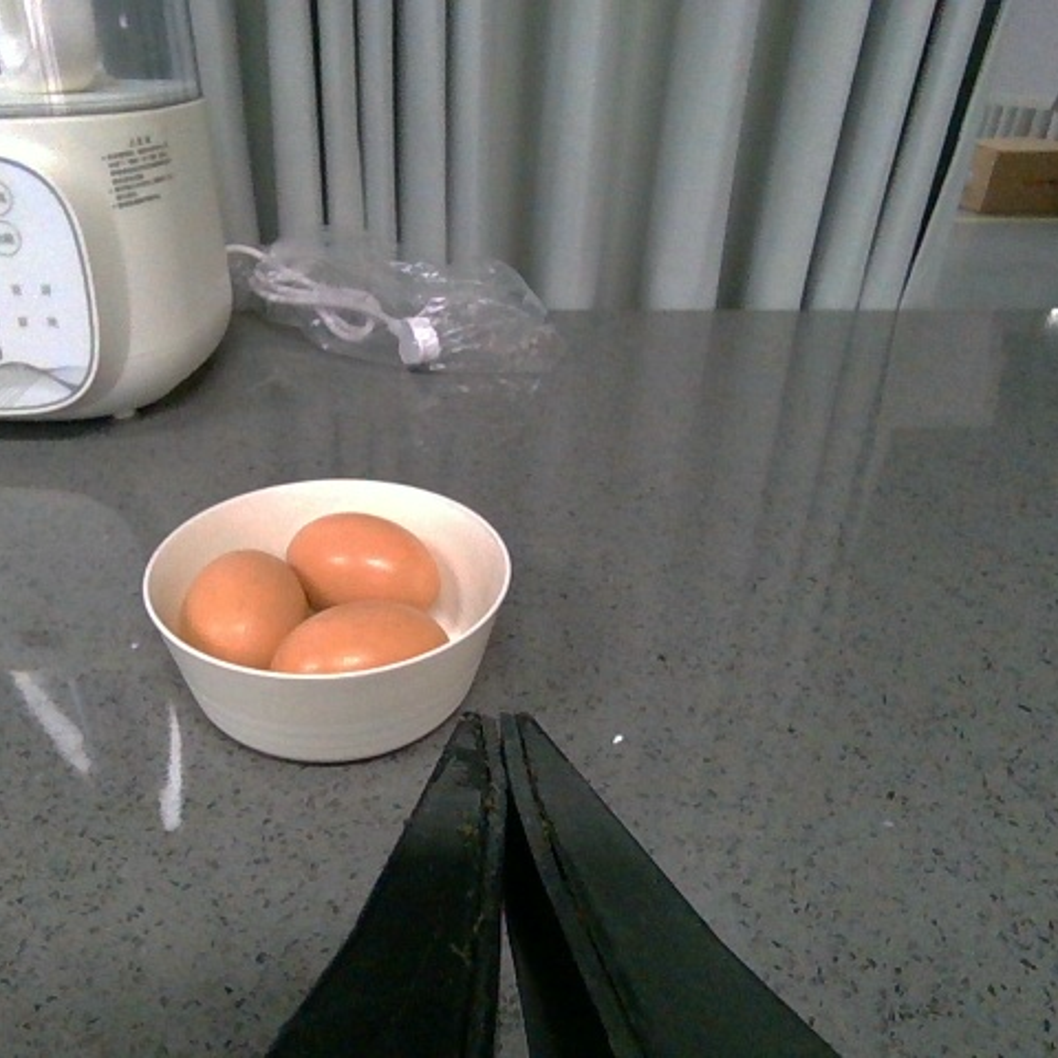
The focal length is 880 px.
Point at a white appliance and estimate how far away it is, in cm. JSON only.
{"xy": [7, 208], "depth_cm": 41.9}
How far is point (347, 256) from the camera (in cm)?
65.4
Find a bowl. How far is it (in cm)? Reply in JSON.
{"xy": [336, 717], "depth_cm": 25.2}
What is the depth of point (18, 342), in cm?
45.3
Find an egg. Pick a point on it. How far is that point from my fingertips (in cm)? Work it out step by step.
Where the fingertips would meet: at (472, 737), depth: about 10.0 cm
Egg: at (349, 556), depth: about 31.1 cm
Ahead = object depth - fingertip depth = 31.1 - 10.0 = 21.1 cm
Right of the fingertips: about -2.7 cm
Down from the fingertips: about -1.7 cm
Straight-line distance = sqrt(ahead^2 + right^2 + down^2) = sqrt(21.1^2 + (-2.7)^2 + (-1.7)^2) = 21.3 cm
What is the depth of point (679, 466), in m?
0.462
